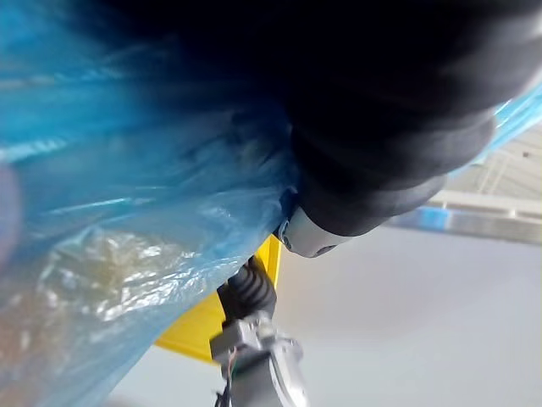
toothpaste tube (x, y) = no toothpaste tube in this image
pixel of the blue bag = (x=111, y=212)
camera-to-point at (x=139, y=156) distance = 7.8 cm
